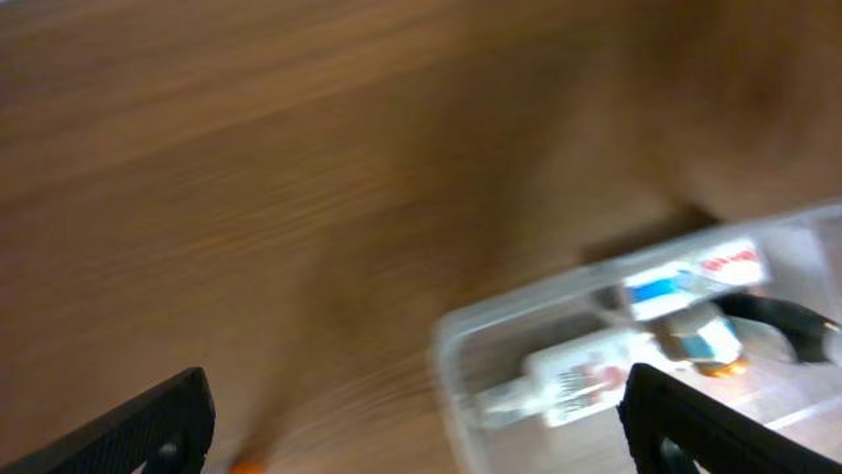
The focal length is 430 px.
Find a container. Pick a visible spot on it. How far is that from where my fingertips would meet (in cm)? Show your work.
Where the fingertips would meet: at (419, 389), depth ≈ 9.5 cm
Container: at (530, 396), depth ≈ 33.9 cm
Forward = object depth - fingertip depth = 33.9 - 9.5 = 24.4 cm
Right of the fingertips ≈ 8.6 cm
Down from the fingertips ≈ 9.3 cm
Distance = sqrt(forward^2 + right^2 + down^2) = sqrt(24.4^2 + 8.6^2 + 9.3^2) = 27.5 cm
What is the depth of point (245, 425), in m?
0.347
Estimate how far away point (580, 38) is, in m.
0.385
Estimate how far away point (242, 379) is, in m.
0.348
